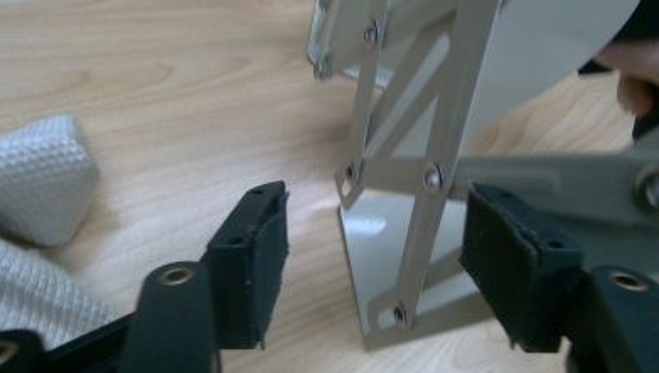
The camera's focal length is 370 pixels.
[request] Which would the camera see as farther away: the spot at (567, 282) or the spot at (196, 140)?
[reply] the spot at (196, 140)
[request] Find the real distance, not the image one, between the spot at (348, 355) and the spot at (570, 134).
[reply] 30.4 cm
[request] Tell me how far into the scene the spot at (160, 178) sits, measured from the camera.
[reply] 18.9 cm
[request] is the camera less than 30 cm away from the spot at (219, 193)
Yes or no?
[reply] yes
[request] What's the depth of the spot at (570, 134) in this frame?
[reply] 33.9 cm
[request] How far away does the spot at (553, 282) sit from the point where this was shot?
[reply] 6.8 cm
